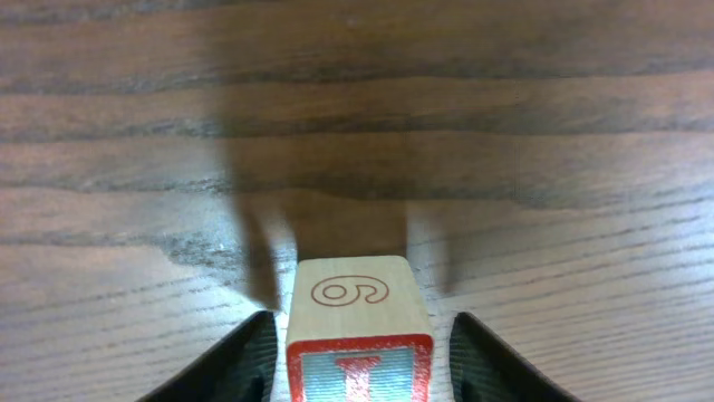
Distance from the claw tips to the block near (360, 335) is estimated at 0.027 m.
